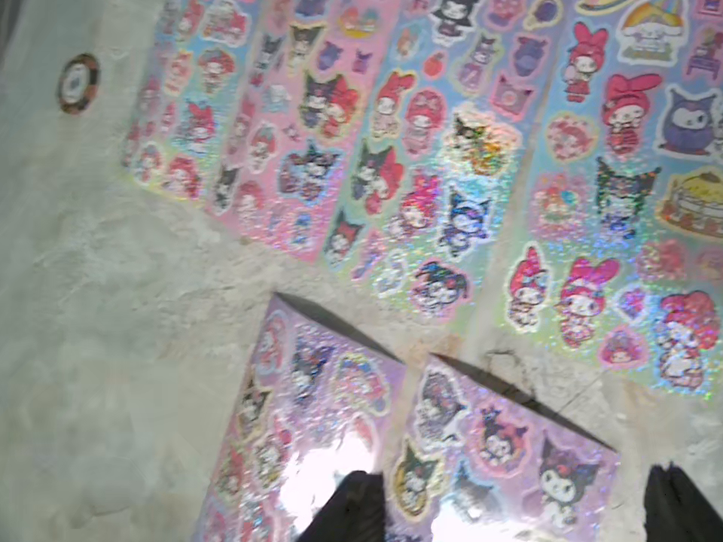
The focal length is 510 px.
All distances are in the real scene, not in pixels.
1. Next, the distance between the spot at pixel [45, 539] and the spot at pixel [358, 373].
241 millimeters.
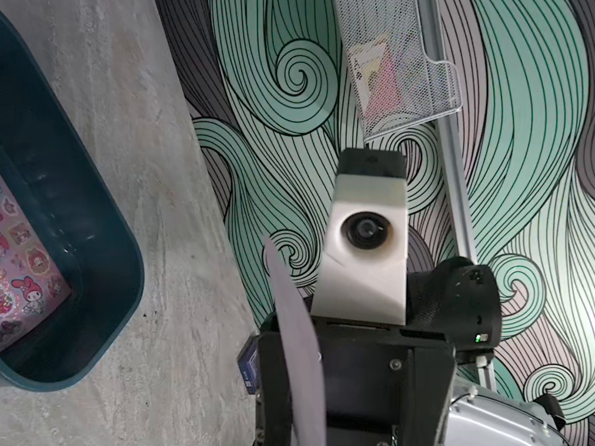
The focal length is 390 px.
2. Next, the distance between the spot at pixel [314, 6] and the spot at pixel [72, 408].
644 millimeters.
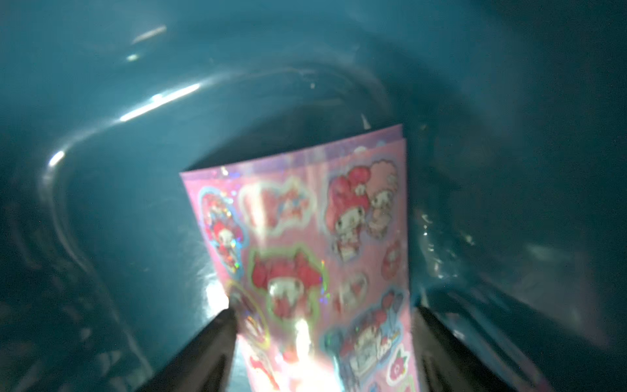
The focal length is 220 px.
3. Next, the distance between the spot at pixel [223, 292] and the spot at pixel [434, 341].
84 millimeters.
